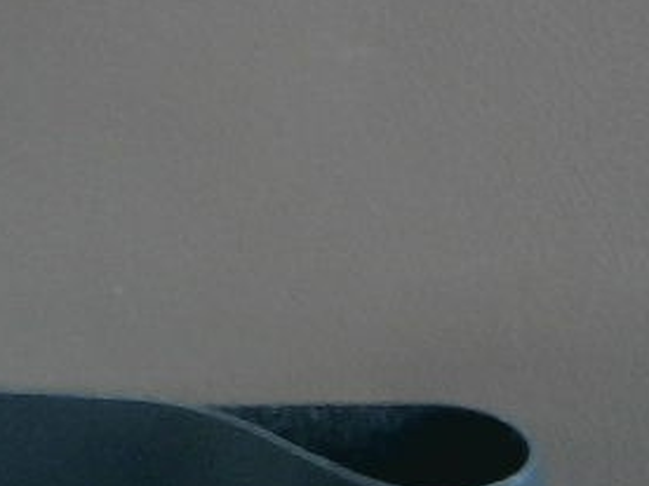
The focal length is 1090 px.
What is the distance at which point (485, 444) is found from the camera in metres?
0.163

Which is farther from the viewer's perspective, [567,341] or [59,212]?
[59,212]

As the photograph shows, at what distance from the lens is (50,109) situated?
16.6cm

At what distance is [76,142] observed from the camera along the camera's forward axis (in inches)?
6.57

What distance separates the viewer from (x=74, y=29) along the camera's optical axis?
0.522 ft

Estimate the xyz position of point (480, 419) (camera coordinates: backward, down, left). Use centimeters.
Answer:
(-16.1, 2.6, -2.3)

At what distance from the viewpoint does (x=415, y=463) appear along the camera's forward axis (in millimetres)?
168

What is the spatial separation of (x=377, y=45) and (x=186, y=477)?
79 mm

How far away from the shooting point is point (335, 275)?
161 mm

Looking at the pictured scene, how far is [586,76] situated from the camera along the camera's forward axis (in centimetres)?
13.7

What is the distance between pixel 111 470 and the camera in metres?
0.186

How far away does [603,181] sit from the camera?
14.2 cm

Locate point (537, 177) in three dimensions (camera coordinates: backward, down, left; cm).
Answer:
(-14.4, -0.9, -2.9)

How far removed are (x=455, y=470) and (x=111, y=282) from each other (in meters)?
0.061

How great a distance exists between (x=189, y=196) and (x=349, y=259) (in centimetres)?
2.6

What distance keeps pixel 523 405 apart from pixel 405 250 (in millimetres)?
29

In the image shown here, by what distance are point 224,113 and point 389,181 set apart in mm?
26

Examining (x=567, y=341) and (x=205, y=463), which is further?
(x=205, y=463)

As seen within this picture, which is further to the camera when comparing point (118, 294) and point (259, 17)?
point (118, 294)

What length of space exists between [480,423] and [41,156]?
0.256ft

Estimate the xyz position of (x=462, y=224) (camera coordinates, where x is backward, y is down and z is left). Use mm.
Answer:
(-151, -3, -19)
